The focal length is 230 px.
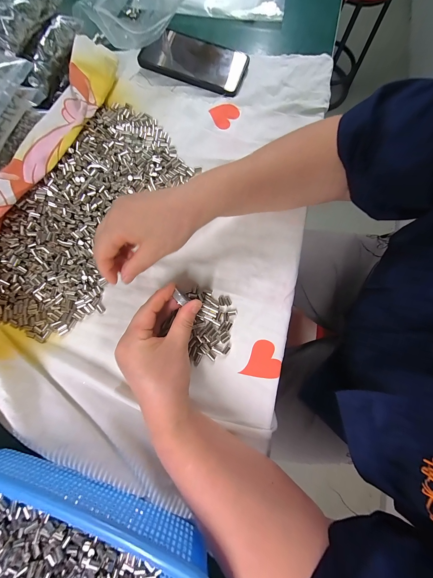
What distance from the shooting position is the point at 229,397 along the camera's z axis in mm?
263

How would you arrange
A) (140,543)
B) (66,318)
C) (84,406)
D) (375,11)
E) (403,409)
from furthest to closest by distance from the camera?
(375,11) → (66,318) → (84,406) → (403,409) → (140,543)

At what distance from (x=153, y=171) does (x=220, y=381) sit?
0.285 m

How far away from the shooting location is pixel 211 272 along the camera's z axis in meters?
0.287

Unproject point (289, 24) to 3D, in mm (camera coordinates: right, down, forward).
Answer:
(123, -448, 375)

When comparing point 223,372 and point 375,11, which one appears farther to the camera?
point 375,11

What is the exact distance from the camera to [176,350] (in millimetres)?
217

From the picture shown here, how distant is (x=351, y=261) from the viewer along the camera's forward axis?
430 millimetres

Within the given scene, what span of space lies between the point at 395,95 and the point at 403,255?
0.146 m

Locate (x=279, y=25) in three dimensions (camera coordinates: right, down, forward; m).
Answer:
(0.107, -0.451, 0.379)

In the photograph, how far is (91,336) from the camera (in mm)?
269

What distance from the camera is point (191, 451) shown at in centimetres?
19.5

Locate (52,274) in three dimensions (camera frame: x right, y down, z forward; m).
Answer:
(-0.201, -0.018, 0.272)

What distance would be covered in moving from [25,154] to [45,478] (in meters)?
0.346

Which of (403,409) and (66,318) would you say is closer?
(403,409)

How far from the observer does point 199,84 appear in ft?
1.126

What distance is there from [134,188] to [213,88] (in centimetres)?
20.6

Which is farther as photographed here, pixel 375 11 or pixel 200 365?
pixel 375 11

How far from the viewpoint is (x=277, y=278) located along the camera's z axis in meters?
0.290

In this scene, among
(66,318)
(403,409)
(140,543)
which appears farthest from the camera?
(66,318)

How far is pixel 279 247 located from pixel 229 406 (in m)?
0.197

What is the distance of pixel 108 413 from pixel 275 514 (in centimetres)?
17.6

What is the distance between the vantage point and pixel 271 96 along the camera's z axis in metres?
0.345
